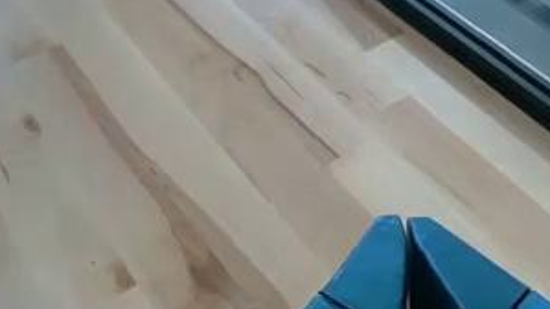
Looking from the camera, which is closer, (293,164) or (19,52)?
(293,164)

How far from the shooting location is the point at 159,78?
45.5 cm

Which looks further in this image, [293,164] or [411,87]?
[411,87]

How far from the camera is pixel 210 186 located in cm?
38.8

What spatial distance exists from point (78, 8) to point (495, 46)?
13.36 inches

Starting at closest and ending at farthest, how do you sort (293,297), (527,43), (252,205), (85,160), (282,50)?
(293,297) < (252,205) < (85,160) < (282,50) < (527,43)

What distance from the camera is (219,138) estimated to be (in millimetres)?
413

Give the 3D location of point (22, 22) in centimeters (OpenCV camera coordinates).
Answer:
(-19.9, -10.6, 50.7)

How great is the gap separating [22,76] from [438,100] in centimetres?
30.7

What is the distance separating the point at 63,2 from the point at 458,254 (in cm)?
50.1

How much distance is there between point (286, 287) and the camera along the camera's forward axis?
1.112ft

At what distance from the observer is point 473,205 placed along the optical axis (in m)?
0.361

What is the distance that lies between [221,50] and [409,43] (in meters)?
0.146

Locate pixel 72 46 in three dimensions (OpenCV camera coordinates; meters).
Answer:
(-0.154, -0.084, 0.485)

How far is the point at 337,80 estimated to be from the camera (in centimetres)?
44.0

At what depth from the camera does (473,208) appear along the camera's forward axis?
1.177 ft

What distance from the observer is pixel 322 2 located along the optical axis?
49.9cm

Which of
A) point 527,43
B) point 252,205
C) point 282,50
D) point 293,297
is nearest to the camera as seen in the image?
point 293,297

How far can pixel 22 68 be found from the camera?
473 mm

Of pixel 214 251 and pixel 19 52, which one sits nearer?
pixel 214 251

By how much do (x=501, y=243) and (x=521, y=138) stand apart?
87 mm

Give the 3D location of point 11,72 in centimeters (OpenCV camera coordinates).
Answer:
(-19.2, -6.1, 47.1)

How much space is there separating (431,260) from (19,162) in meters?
0.380
